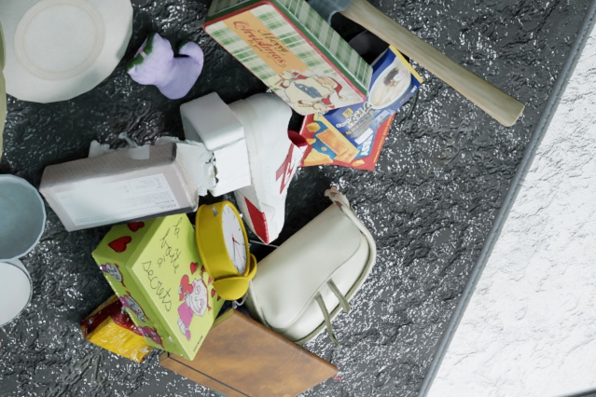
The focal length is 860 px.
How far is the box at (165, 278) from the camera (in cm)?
117.2
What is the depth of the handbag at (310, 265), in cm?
128.8
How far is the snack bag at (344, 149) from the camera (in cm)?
122.2
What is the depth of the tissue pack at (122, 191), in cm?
106.7
